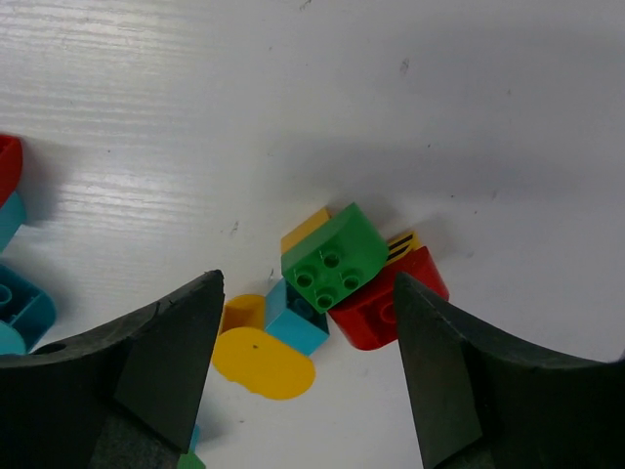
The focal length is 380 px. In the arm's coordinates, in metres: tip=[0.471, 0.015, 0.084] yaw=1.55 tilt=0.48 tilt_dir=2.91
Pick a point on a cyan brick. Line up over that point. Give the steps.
Cyan brick: pixel (298, 320)
Where the gripper would land: (297, 216)
Error right in the picture ≈ -0.003 m
Error up in the picture ≈ -0.047 m
Picture right, in the arm's axes = (cos(yaw), sin(yaw)) = (cos(1.55), sin(1.55)) = (0.021, 1.000)
Picture up, in the arm's axes = (-sin(yaw), cos(yaw)) = (-1.000, 0.021)
Move = error right * picture right + error up * picture up = -0.003 * (0.021, 1.000) + (-0.047) * (-1.000, 0.021) = (0.047, -0.004) m
New position = tip + move = (0.471, 0.015) + (0.047, -0.004) = (0.518, 0.011) m
Length of the move = sqrt(0.047^2 + (-0.004)^2) = 0.047 m
Lined up to begin with (within 0.02 m)? 0.047 >= 0.02, so no
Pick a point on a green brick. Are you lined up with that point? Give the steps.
Green brick: pixel (332, 258)
Where the gripper would land: (297, 216)
Error right in the picture ≈ 0.014 m
Error up in the picture ≈ -0.008 m
Picture right, in the arm's axes = (cos(yaw), sin(yaw)) = (cos(1.55), sin(1.55)) = (0.021, 1.000)
Picture up, in the arm's axes = (-sin(yaw), cos(yaw)) = (-1.000, 0.021)
Move = error right * picture right + error up * picture up = 0.014 * (0.021, 1.000) + (-0.008) * (-1.000, 0.021) = (0.008, 0.014) m
New position = tip + move = (0.471, 0.015) + (0.008, 0.014) = (0.479, 0.029) m
Length of the move = sqrt(0.008^2 + 0.014^2) = 0.016 m
Lined up (within 0.02 m)? 0.016 < 0.02, so yes
